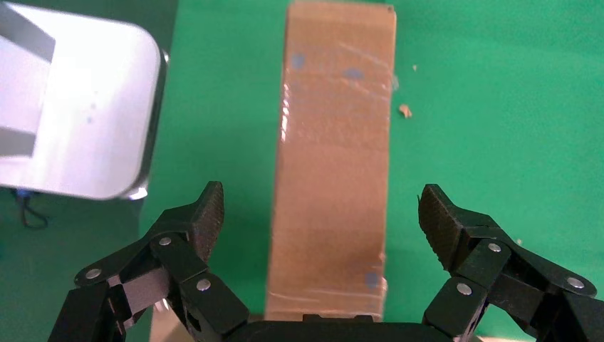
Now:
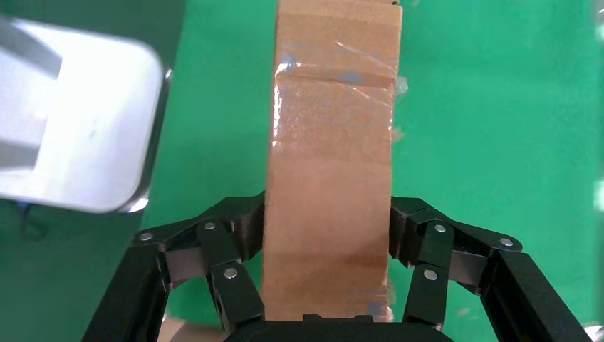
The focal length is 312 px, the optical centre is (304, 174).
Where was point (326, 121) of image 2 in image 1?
moved
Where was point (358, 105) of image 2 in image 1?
moved
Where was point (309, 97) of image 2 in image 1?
moved
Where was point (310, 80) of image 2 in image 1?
moved
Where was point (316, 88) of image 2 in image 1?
moved
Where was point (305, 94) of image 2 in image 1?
moved
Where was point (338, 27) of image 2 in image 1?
moved
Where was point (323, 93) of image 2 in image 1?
moved
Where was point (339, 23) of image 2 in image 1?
moved
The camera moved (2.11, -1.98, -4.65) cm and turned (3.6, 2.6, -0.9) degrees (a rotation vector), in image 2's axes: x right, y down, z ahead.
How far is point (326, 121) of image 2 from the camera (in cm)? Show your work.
Same point in image 1: it moved, so can't triangulate
Depth by eye ≈ 12.7 cm
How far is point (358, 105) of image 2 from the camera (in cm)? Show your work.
Same point in image 1: it moved, so can't triangulate
Depth by eye ≈ 12.7 cm
